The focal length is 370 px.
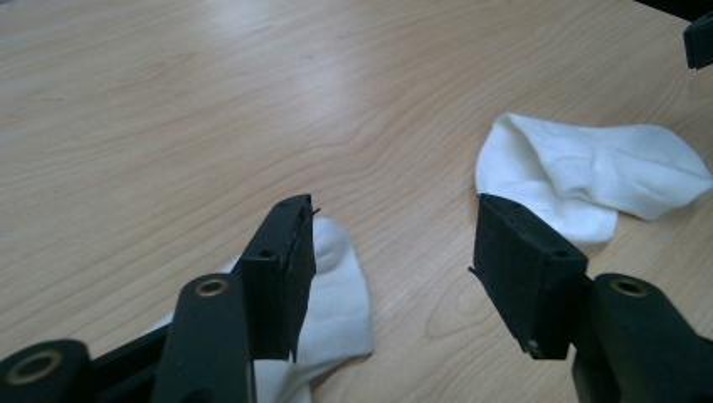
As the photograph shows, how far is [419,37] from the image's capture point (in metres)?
0.31

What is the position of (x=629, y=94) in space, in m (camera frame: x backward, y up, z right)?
(-0.265, 0.079, 0.200)

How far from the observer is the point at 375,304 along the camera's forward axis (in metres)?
0.17

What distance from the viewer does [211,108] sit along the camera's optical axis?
25.5 centimetres

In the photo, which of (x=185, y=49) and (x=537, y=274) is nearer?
(x=537, y=274)

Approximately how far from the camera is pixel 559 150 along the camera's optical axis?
0.665 feet

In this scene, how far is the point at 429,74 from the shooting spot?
0.916 ft

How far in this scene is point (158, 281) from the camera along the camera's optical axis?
0.581 ft

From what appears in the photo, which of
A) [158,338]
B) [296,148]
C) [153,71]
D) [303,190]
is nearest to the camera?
[158,338]

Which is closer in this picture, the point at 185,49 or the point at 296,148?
the point at 296,148

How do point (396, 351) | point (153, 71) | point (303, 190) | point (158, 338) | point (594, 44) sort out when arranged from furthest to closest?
1. point (594, 44)
2. point (153, 71)
3. point (303, 190)
4. point (396, 351)
5. point (158, 338)

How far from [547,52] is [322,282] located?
27.0 cm

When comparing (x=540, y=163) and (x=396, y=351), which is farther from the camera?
(x=540, y=163)

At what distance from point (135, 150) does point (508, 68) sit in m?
0.28

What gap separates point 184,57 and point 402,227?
229 millimetres

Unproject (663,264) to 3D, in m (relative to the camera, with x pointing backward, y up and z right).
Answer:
(-0.183, -0.032, 0.155)

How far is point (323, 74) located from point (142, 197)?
0.503 feet

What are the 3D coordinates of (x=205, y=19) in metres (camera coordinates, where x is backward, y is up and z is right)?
(-0.328, 0.165, -0.136)

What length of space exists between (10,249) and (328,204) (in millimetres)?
165

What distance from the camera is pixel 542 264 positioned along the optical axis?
70mm

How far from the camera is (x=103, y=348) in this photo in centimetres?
15.8

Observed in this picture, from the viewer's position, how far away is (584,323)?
0.220ft

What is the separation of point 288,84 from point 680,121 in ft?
0.90
